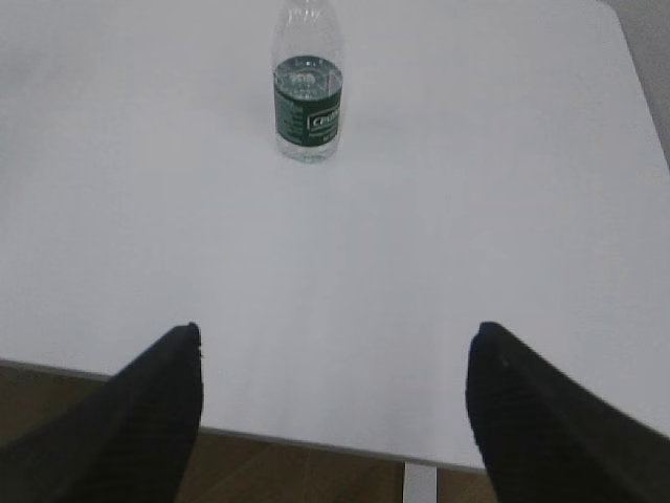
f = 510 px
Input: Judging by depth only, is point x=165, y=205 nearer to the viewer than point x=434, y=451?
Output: No.
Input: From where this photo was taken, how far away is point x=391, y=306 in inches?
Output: Point x=391, y=306 sits about 15.6 inches away.
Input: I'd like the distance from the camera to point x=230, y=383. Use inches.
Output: 14.0 inches, roughly.
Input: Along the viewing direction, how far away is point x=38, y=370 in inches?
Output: The depth is 14.3 inches.
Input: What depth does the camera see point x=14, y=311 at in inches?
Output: 14.7 inches from the camera.
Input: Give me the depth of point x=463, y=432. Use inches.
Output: Its depth is about 13.7 inches.
